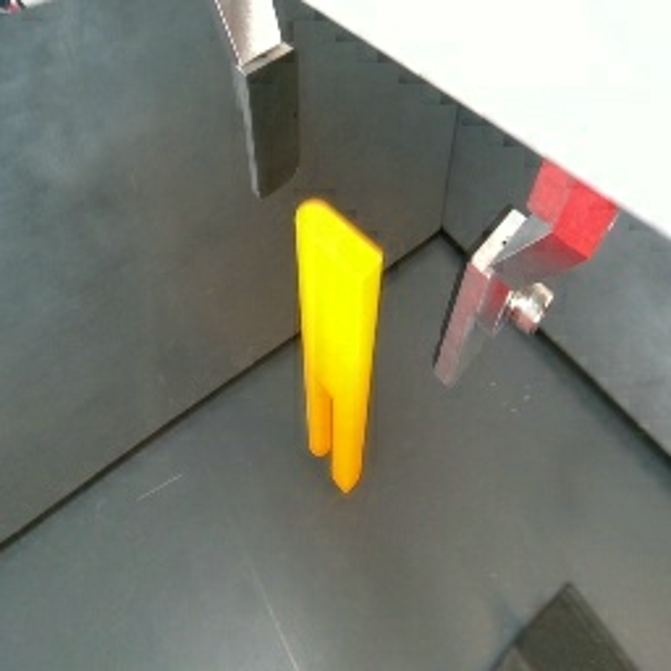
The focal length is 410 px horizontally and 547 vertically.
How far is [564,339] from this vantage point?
1.014ft

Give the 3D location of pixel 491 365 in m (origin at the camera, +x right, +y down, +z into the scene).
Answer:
(0.126, 0.016, 0.316)

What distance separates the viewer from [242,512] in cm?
26.5

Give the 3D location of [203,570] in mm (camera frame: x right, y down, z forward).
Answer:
(-76, 106, 249)

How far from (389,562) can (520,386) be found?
143 mm

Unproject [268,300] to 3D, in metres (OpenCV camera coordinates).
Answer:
(-0.045, -0.022, 0.311)

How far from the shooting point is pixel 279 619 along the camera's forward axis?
236 mm

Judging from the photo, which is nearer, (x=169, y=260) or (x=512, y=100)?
(x=512, y=100)

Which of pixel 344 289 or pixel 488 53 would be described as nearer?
pixel 488 53

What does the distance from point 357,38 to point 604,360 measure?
26.1cm

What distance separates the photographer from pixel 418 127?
355 mm

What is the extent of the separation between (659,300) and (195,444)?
0.33m

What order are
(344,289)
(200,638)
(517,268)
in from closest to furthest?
(517,268), (344,289), (200,638)

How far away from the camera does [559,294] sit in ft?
1.03

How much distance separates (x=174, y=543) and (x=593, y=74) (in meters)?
0.27

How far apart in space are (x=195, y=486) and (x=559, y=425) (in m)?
0.26

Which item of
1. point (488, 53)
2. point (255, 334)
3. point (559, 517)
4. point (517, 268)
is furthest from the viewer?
point (255, 334)

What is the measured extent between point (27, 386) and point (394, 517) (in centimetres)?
23.7

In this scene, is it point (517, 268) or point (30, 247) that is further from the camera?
point (30, 247)

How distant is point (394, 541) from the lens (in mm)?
256

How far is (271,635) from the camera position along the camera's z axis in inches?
9.14

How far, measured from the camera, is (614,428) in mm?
289

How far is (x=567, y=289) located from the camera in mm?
310
